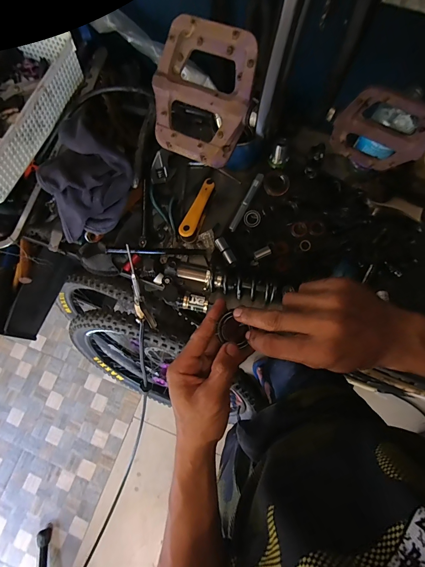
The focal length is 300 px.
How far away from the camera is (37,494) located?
127.1 centimetres

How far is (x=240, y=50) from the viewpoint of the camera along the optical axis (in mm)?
255

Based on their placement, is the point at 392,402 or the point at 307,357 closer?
the point at 307,357

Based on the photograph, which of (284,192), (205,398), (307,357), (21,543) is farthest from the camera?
(21,543)

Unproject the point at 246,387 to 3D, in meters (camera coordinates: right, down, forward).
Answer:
(0.093, 0.285, 0.824)

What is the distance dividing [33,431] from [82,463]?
0.867 feet

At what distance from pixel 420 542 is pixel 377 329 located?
150mm

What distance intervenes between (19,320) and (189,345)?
60.3 cm

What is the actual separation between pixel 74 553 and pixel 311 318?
1.56 m

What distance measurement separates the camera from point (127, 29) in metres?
0.50

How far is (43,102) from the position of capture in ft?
1.67

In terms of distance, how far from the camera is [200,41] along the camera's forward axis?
269 millimetres

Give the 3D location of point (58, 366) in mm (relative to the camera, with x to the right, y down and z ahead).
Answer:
(-705, 378, 1381)

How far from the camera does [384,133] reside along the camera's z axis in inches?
13.01

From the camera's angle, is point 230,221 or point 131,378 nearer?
point 230,221

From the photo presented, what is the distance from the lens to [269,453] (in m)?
0.38

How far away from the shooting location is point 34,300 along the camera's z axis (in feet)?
2.51

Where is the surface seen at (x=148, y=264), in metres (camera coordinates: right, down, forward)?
(-0.119, -0.036, 0.559)

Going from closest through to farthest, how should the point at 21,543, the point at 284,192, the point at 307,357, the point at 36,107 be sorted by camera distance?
the point at 307,357, the point at 36,107, the point at 284,192, the point at 21,543

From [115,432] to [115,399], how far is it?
13.9 cm

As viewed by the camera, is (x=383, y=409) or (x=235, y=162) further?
(x=383, y=409)

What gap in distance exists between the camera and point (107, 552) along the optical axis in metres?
1.20

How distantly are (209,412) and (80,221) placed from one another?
39.6cm
